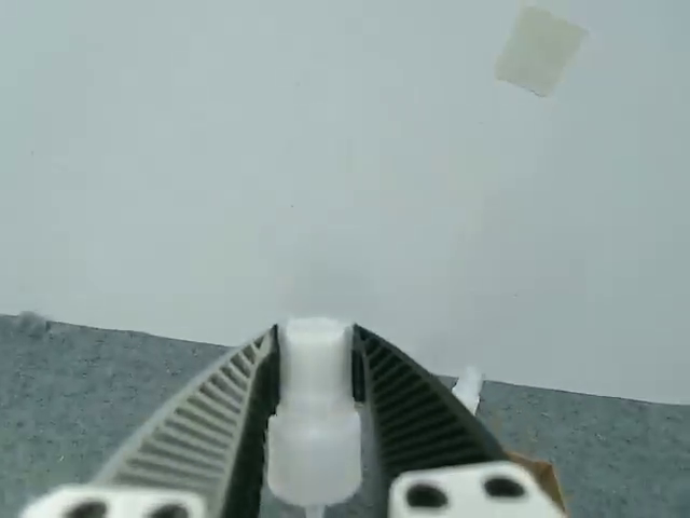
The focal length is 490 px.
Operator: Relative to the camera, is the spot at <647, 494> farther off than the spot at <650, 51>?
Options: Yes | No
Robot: Yes
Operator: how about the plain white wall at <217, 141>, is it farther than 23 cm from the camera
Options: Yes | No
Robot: Yes
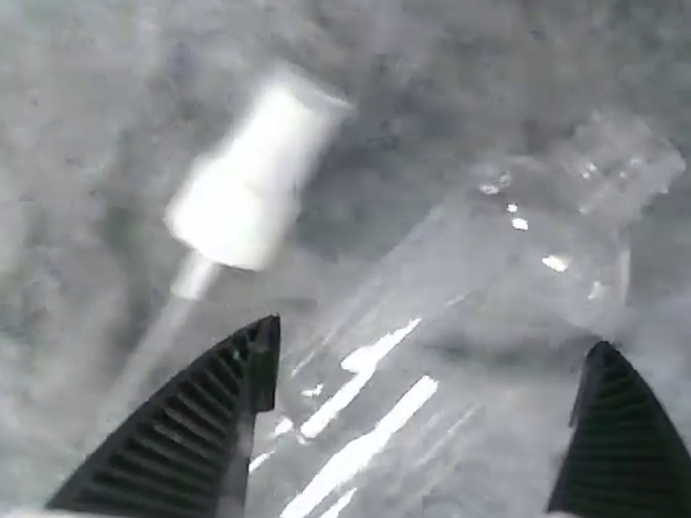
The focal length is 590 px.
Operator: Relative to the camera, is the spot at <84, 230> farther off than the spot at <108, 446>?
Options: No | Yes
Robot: Yes
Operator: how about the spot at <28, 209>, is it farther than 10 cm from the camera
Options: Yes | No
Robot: Yes
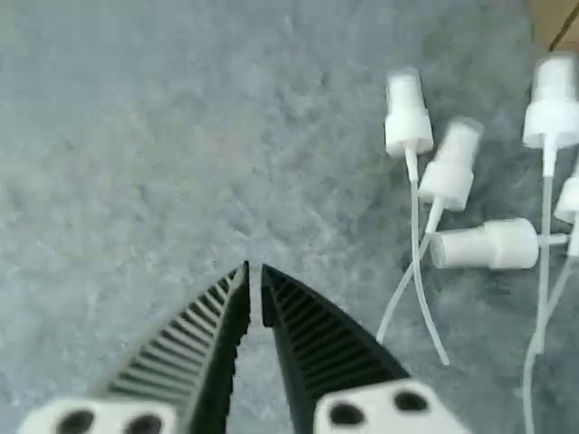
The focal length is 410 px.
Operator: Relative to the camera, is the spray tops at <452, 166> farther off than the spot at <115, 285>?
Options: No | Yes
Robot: No
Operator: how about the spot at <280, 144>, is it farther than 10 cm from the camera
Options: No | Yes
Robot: Yes
